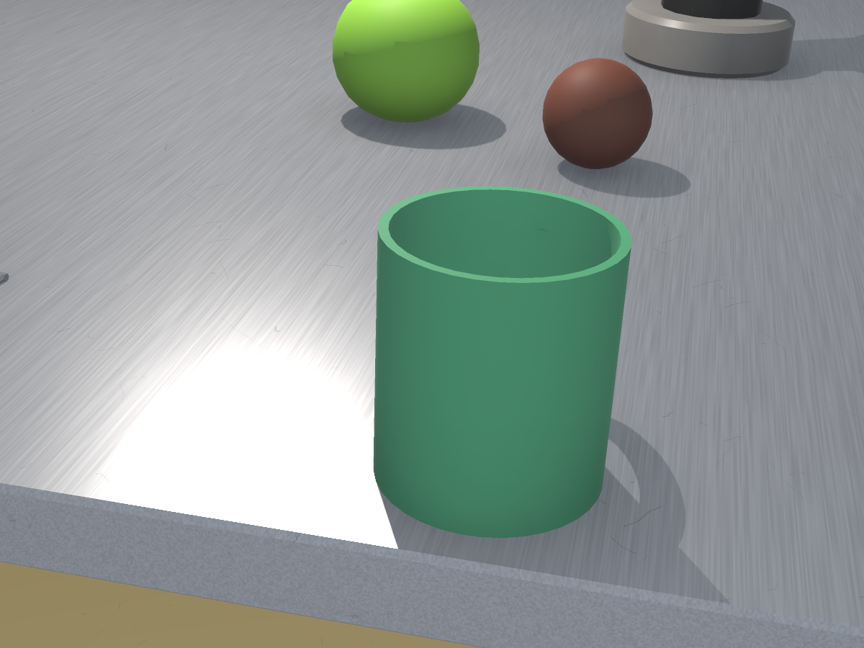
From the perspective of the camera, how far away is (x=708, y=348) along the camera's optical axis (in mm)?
457

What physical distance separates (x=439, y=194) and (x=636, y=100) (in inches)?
10.61

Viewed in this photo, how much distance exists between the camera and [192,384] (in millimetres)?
418

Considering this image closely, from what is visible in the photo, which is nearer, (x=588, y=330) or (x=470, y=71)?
(x=588, y=330)

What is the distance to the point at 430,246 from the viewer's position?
37.3 centimetres

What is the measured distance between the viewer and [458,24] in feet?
2.17

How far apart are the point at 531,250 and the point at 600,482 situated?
0.244 feet

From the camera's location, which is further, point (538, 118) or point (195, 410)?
point (538, 118)

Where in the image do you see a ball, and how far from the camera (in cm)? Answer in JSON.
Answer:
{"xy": [597, 113], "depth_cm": 60.1}

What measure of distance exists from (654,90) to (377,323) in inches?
19.10

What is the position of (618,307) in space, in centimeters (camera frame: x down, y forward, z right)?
(-0.5, 33.4, 5.1)

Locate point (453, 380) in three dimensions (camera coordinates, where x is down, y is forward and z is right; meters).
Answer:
(0.015, 0.326, 0.006)

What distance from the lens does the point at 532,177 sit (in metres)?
0.62

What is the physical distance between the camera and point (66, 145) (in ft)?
2.10

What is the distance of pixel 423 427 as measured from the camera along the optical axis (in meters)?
0.34

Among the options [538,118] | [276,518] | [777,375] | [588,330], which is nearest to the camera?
[588,330]

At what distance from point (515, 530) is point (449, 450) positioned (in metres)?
0.03

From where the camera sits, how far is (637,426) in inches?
15.92
